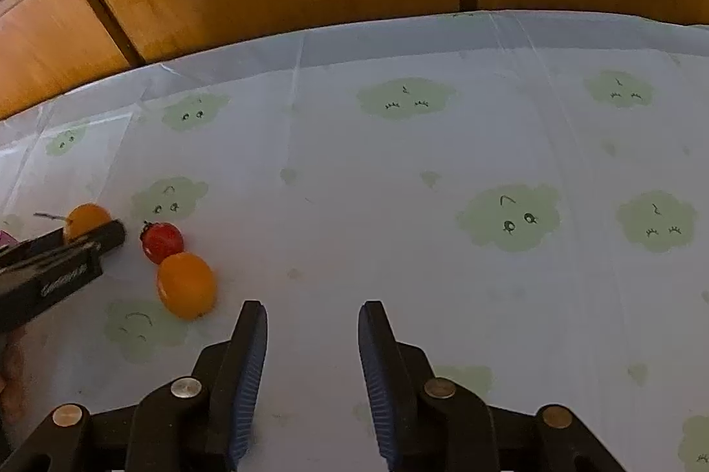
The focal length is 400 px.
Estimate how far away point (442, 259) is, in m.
0.208
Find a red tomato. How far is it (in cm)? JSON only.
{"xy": [160, 238], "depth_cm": 24.0}
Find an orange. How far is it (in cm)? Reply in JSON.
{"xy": [185, 281], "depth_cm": 21.1}
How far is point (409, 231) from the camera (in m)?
0.222
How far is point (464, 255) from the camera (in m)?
0.206
